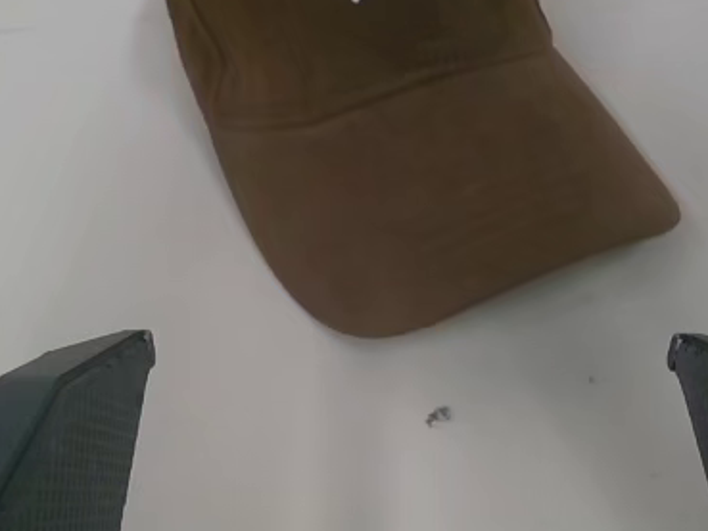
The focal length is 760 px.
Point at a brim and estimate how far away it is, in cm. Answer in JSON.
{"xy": [413, 206], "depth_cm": 26.6}
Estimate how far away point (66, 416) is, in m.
0.074
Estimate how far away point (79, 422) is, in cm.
7.8
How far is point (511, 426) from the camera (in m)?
0.226
